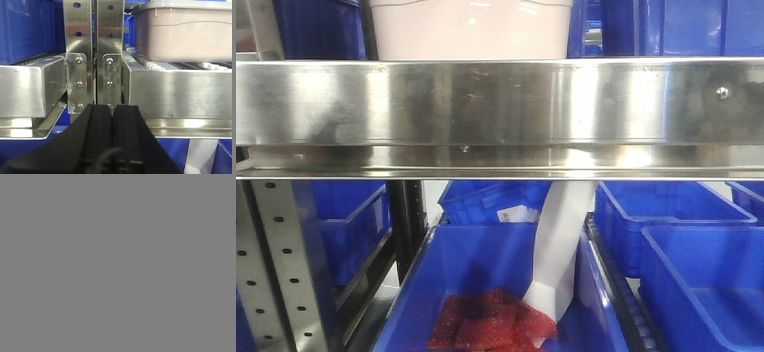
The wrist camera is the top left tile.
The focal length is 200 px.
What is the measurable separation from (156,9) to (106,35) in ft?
0.409

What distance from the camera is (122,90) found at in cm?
39.0

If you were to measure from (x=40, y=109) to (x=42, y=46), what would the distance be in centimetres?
34.8

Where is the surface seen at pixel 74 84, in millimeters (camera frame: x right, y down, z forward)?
(-77, -4, 375)

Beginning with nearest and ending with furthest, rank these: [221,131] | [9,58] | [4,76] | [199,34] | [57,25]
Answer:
1. [4,76]
2. [221,131]
3. [9,58]
4. [199,34]
5. [57,25]

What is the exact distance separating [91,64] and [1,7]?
0.189 metres

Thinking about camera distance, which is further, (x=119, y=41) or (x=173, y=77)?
(x=119, y=41)

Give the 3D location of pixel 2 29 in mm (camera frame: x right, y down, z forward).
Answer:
(-207, -105, 363)

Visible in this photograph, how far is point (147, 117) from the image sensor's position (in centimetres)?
29.2

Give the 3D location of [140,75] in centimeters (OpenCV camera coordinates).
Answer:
(3.2, -1.5, 27.6)

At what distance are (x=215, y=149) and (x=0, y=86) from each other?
924 millimetres

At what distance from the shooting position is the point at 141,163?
0.068 metres

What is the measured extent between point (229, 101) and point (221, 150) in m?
0.714

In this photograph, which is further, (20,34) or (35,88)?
(20,34)

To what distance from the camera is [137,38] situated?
1.937 feet

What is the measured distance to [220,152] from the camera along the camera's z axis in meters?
0.904

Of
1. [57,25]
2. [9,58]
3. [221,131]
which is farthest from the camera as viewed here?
[57,25]

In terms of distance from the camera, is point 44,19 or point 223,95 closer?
point 223,95

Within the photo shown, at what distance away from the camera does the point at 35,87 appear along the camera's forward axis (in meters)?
0.262

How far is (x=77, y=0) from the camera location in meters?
0.343

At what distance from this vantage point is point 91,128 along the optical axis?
89 millimetres

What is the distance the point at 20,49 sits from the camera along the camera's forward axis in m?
0.431

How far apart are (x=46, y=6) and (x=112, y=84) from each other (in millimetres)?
348
